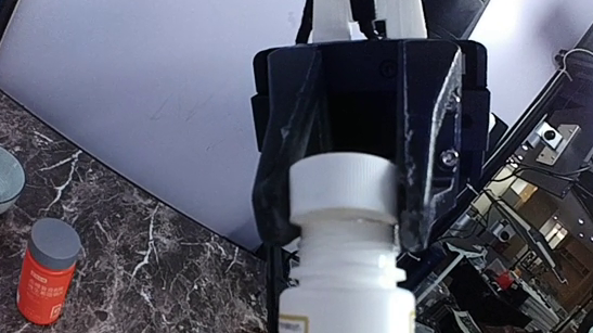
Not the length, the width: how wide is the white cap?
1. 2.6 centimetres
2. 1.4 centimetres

2

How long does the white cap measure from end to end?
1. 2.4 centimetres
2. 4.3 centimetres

1

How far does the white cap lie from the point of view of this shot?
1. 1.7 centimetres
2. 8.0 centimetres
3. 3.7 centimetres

2

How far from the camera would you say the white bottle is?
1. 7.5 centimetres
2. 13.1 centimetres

1

